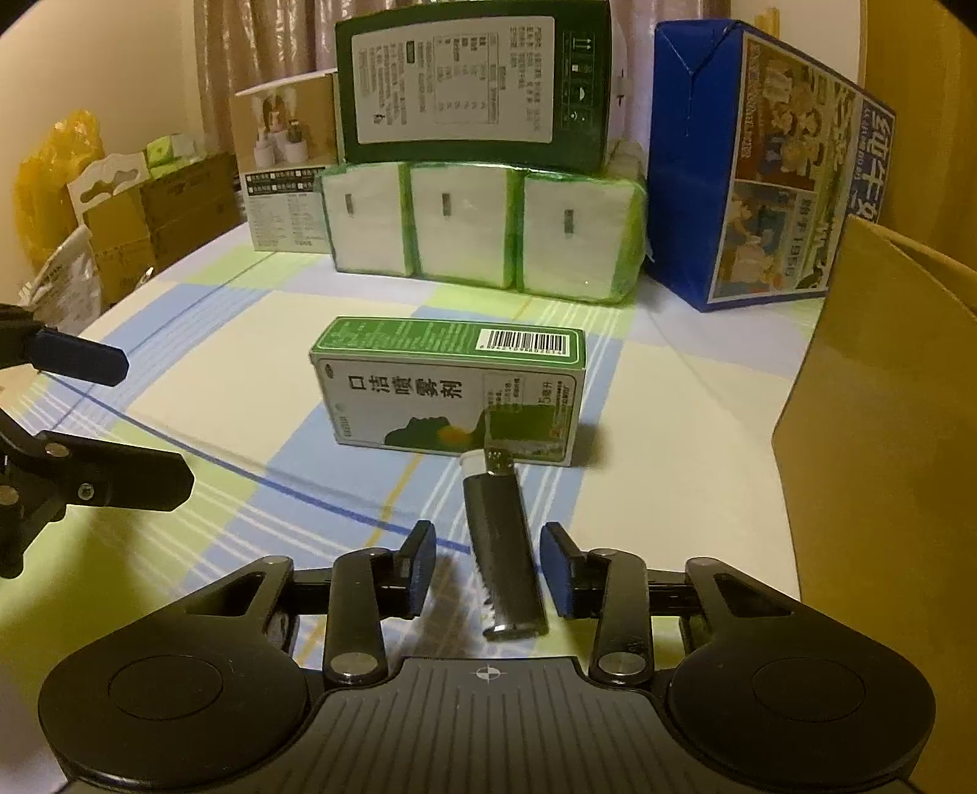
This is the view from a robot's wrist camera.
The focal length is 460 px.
I'm curious how wide the green box near 449,387 is. In centimeters, please.

6.0 centimeters

What's the biggest dimension of the green box near 449,387? In centimeters, please.

11.4 centimeters

Need the closer of the blue carton and the green box near 449,387 to the camera.

The green box

What is the depth value of the brown cardboard box near 877,428? In centimeters, please.

11.4 centimeters

